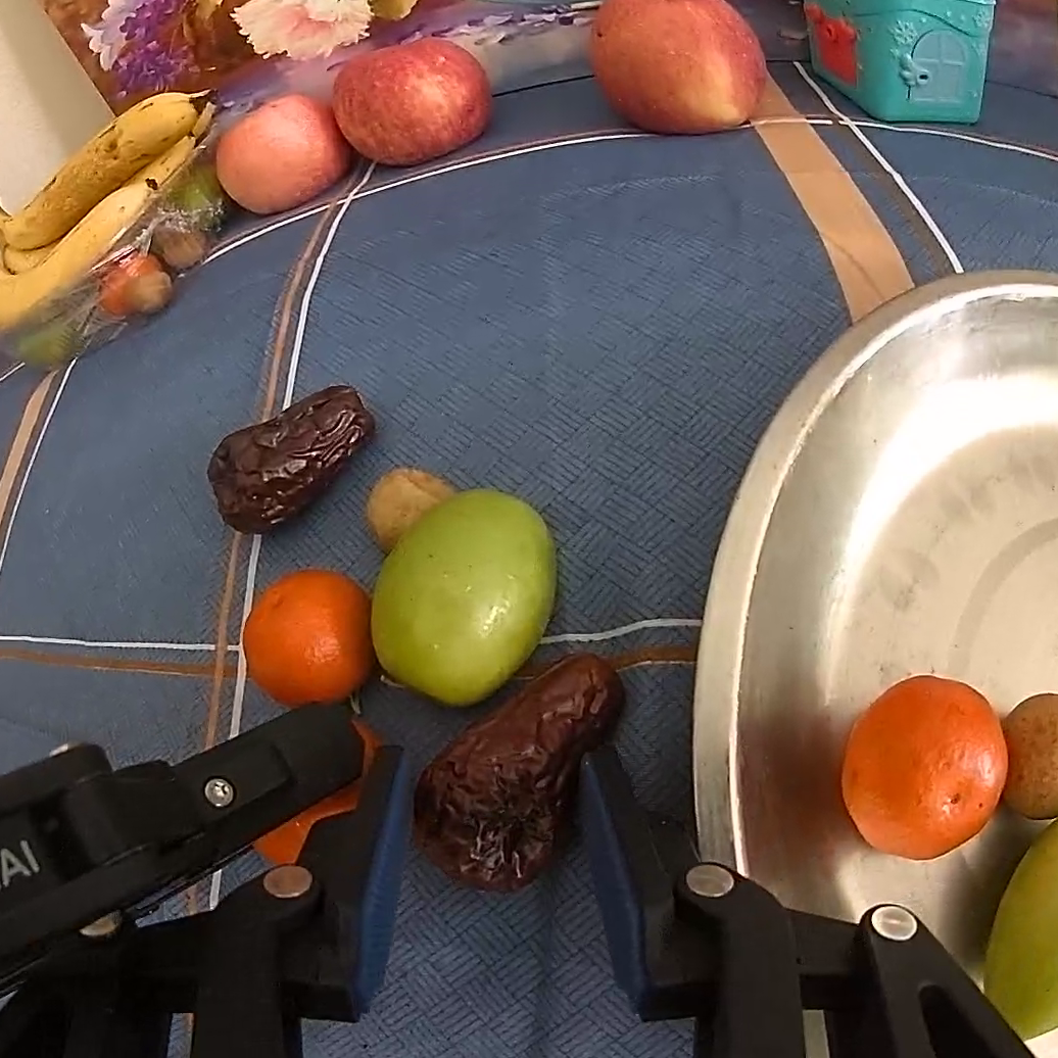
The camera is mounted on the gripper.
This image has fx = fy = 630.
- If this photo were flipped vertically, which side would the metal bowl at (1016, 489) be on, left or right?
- Right
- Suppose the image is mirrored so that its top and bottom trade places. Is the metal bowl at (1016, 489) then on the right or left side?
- Right
